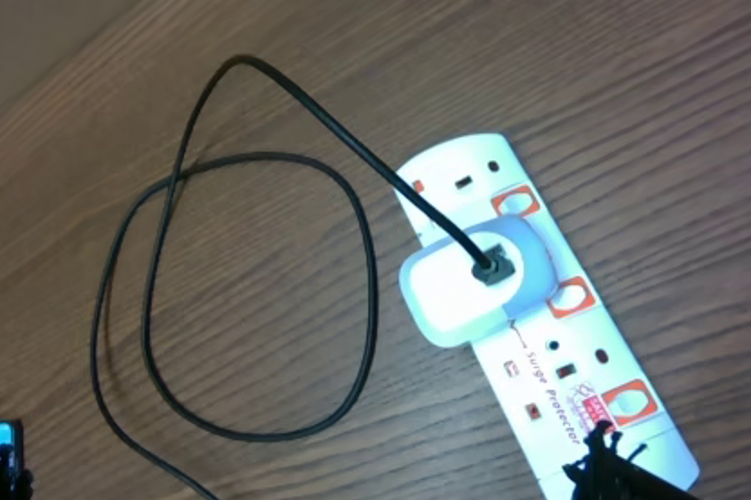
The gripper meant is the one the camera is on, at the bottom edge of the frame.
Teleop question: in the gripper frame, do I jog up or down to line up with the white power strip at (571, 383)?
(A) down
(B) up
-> (A)
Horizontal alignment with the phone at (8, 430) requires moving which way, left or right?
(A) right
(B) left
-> (B)
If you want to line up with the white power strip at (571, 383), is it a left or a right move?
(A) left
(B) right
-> (B)
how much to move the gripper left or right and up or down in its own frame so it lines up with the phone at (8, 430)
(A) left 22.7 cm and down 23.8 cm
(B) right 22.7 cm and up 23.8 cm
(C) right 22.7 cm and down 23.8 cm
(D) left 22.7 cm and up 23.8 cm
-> (A)
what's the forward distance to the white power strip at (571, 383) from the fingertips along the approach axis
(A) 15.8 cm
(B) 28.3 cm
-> (A)
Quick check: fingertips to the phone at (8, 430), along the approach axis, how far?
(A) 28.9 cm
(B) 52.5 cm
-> (A)
